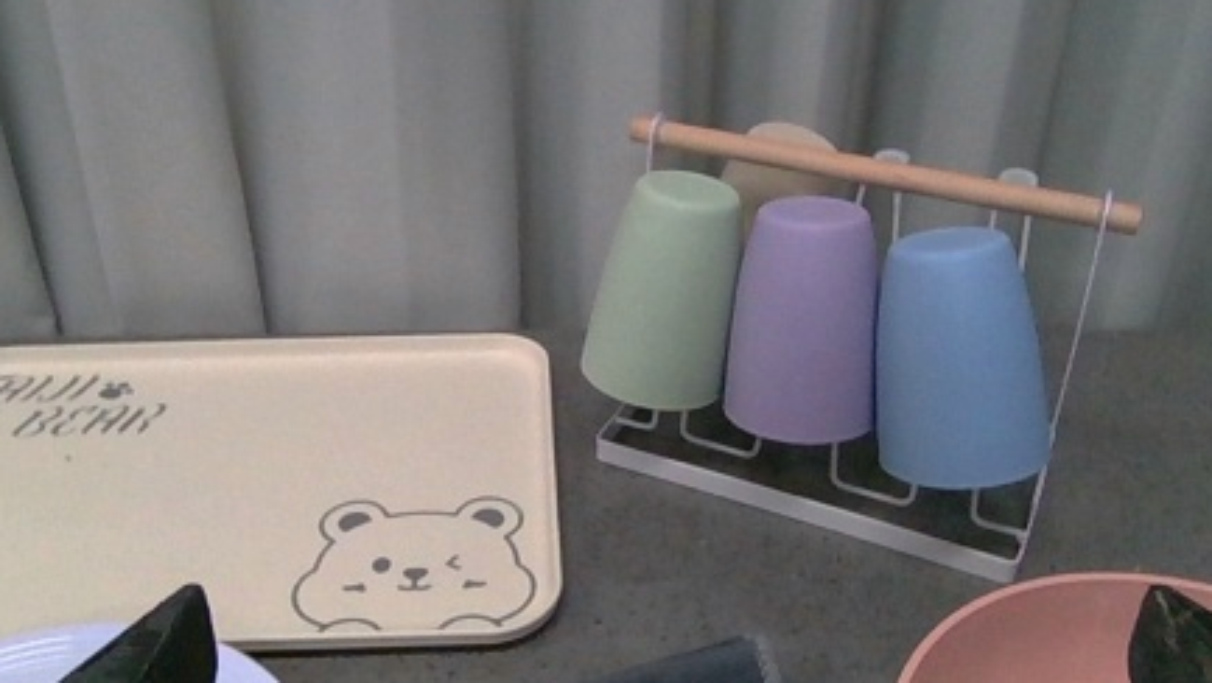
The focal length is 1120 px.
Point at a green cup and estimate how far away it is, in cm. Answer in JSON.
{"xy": [653, 351], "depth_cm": 57.4}
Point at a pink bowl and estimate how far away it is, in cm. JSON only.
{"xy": [1025, 656], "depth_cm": 40.4}
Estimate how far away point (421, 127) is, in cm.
68.4
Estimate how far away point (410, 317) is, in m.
0.756
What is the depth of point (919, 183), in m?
0.548
